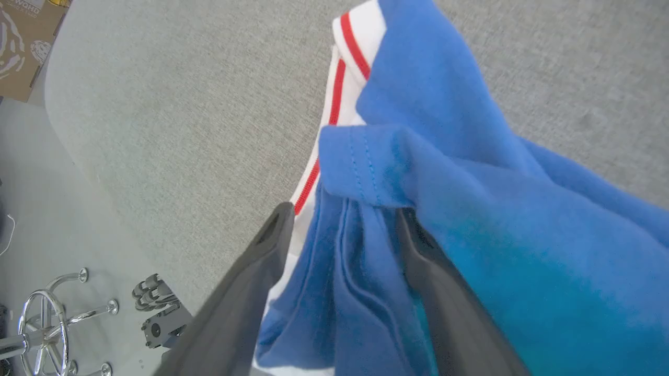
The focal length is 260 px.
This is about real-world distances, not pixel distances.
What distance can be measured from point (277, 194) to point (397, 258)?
76mm

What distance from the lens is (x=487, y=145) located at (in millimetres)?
92

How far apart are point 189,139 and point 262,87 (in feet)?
0.214

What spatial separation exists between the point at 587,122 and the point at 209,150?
0.623ft

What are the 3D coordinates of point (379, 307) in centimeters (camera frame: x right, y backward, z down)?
(1.6, -9.5, 4.5)

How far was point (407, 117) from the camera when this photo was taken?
101 mm

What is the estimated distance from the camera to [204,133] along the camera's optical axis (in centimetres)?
16.8

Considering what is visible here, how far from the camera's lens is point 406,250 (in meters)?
0.086

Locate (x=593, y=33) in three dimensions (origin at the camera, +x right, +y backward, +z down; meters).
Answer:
(0.102, -0.097, -0.060)

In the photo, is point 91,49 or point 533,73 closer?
point 533,73

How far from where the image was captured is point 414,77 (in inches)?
3.84

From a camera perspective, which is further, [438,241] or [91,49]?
[91,49]

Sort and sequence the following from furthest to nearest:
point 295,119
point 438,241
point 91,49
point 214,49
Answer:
point 91,49
point 214,49
point 295,119
point 438,241

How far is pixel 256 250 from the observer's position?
0.264 ft

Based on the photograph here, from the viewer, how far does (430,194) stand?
8.6cm

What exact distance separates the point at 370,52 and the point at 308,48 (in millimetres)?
53

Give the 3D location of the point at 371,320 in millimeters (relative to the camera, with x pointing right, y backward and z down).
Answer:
(13, -95, 50)

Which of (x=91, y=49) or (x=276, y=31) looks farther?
(x=91, y=49)

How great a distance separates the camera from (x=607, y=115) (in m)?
0.093

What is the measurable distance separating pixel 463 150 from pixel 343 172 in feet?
0.148

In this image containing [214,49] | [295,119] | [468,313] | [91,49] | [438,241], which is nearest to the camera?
[468,313]

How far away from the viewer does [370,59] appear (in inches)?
4.08

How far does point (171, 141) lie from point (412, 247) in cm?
18.0
